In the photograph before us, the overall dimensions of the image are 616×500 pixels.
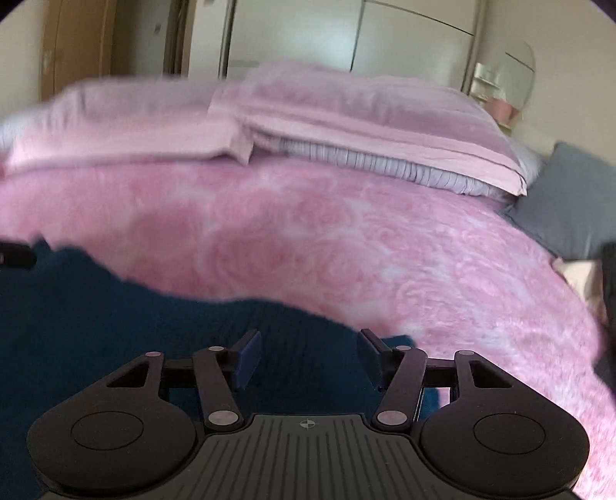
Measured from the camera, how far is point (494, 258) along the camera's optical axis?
419 millimetres

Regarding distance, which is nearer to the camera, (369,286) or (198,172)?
(369,286)

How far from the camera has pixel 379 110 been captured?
1.838 feet

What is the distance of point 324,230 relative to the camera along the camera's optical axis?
1.329 ft

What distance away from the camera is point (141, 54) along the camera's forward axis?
2042 mm

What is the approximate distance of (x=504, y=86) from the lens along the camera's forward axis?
1.09 metres

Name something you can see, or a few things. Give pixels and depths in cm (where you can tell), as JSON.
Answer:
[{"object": "pink rose-patterned blanket", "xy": [346, 250], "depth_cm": 37.4}, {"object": "grey cushion", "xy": [569, 200]}]

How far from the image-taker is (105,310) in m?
0.20

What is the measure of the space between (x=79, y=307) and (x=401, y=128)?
0.65 meters

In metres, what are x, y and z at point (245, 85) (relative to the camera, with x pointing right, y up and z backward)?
(-0.138, 0.398, -0.530)

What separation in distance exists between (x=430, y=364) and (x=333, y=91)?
2.096ft

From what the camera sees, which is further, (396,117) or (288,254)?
(396,117)

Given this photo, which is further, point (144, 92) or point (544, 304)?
point (144, 92)

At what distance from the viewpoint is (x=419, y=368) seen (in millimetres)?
80

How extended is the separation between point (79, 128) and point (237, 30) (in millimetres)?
1616

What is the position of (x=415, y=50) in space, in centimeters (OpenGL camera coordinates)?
(74.0, 150.7, -147.7)

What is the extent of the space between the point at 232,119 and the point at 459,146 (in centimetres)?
50.3

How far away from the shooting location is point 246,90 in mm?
526
